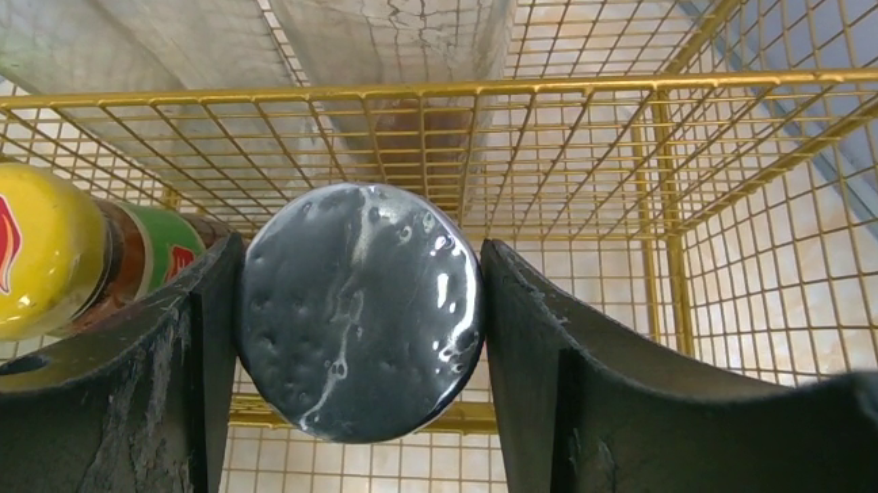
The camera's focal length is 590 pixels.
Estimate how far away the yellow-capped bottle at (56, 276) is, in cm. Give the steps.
Physical span: about 2.8 cm
Endpoints: (39, 333), (82, 192)
Apparent span = sqrt((82 - 39)^2 + (333 - 192)^2) = 147 px
Depth = focal length * physical span / apparent span = 590 * 2.8 / 147 = 11.2 cm
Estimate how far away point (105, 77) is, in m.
0.141
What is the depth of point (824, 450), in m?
0.038
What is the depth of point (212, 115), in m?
0.152
